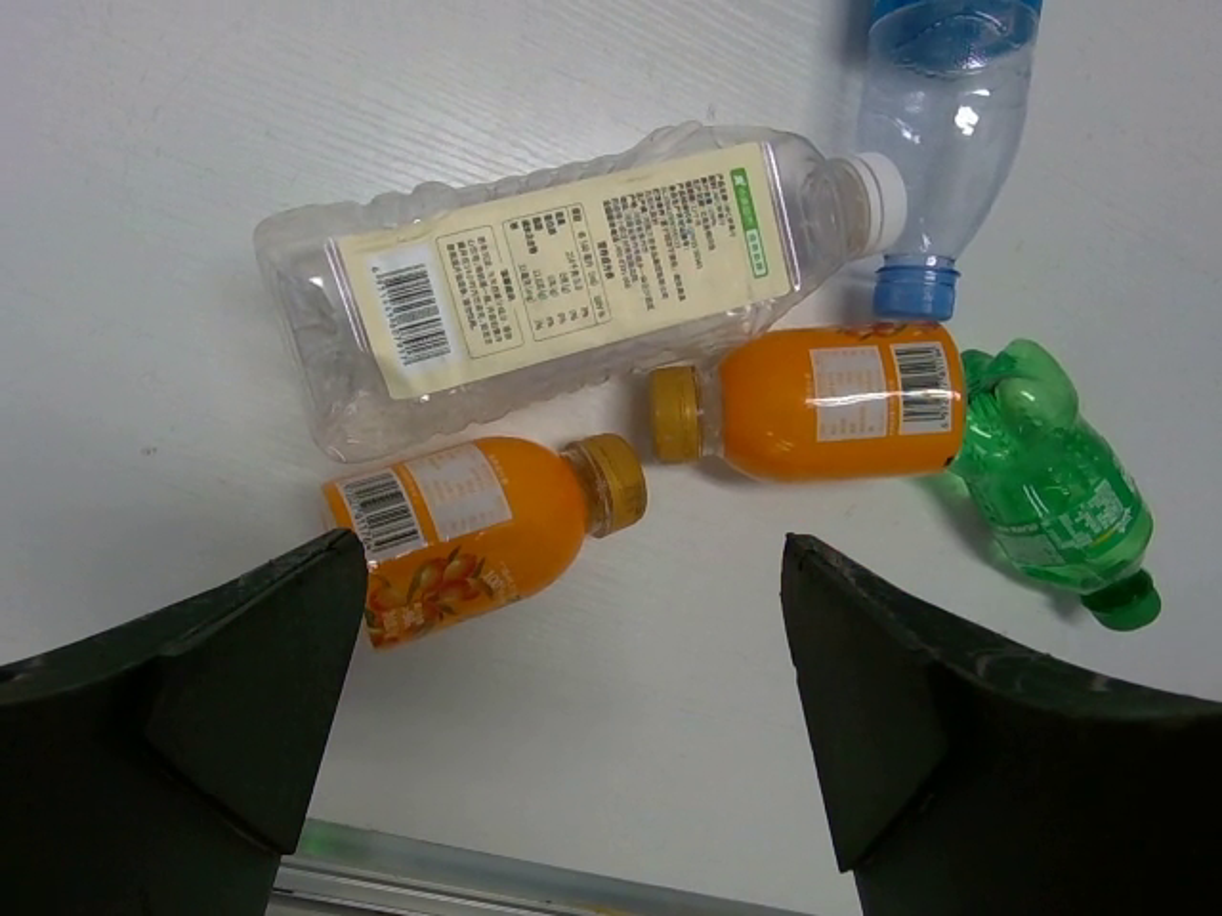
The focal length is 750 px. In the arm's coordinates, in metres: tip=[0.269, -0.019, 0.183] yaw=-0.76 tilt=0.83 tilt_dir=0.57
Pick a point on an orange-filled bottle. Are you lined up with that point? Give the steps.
Orange-filled bottle: at (468, 529)
Spot straight below the gripper: (500, 486)
Offset right in the picture ≈ -0.012 m
Offset up in the picture ≈ -0.013 m
Picture right, in the arm's axes = (cos(yaw), sin(yaw)) = (cos(-0.76), sin(-0.76)) = (0.725, -0.689)
Picture up, in the arm's axes = (-sin(yaw), cos(yaw)) = (0.689, 0.725)
Move = offset right × picture right + offset up × picture up = -0.012 × (0.725, -0.689) + (-0.013) × (0.689, 0.725) = (-0.018, -0.001) m
Target = tip + move = (0.269, -0.019) + (-0.018, -0.001) = (0.251, -0.020) m
Length of the move = √((-0.018)² + (-0.001)²) = 0.018 m
Lined up (within 0.02 m)? 0.018 < 0.02, so yes
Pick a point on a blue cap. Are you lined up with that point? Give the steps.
Blue cap: at (909, 294)
Spot straight below the gripper: (500, 486)
Offset right in the picture ≈ 0.169 m
Offset up in the picture ≈ 0.074 m
Picture right, in the arm's axes = (cos(yaw), sin(yaw)) = (cos(-0.76), sin(-0.76)) = (0.725, -0.689)
Picture up, in the arm's axes = (-sin(yaw), cos(yaw)) = (0.689, 0.725)
Move = offset right × picture right + offset up × picture up = 0.169 × (0.725, -0.689) + 0.074 × (0.689, 0.725) = (0.174, -0.063) m
Target = tip + move = (0.269, -0.019) + (0.174, -0.063) = (0.443, -0.082) m
Length of the move = √(0.174² + (-0.063)²) = 0.185 m
Lined up (within 0.02 m)? 0.185 ≥ 0.02, so no
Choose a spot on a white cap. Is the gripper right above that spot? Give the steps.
White cap: at (875, 170)
Spot straight below the gripper: (500, 486)
Offset right in the picture ≈ 0.139 m
Offset up in the picture ≈ 0.116 m
Picture right, in the arm's axes = (cos(yaw), sin(yaw)) = (cos(-0.76), sin(-0.76)) = (0.725, -0.689)
Picture up, in the arm's axes = (-sin(yaw), cos(yaw)) = (0.689, 0.725)
Move = offset right × picture right + offset up × picture up = 0.139 × (0.725, -0.689) + 0.116 × (0.689, 0.725) = (0.181, -0.012) m
Target = tip + move = (0.269, -0.019) + (0.181, -0.012) = (0.450, -0.031) m
Length of the move = √(0.181² + (-0.012)²) = 0.181 m
Lined up (within 0.02 m)? 0.181 ≥ 0.02, so no
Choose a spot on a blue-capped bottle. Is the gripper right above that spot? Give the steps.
Blue-capped bottle: at (944, 105)
Spot straight below the gripper: (500, 486)
Offset right in the picture ≈ 0.175 m
Offset up in the picture ≈ 0.146 m
Picture right, in the arm's axes = (cos(yaw), sin(yaw)) = (cos(-0.76), sin(-0.76)) = (0.725, -0.689)
Picture up, in the arm's axes = (-sin(yaw), cos(yaw)) = (0.689, 0.725)
Move = offset right × picture right + offset up × picture up = 0.175 × (0.725, -0.689) + 0.146 × (0.689, 0.725) = (0.227, -0.015) m
Target = tip + move = (0.269, -0.019) + (0.227, -0.015) = (0.496, -0.034) m
Length of the move = √(0.227² + (-0.015)²) = 0.227 m
Lined up (within 0.02 m)? 0.227 ≥ 0.02, so no
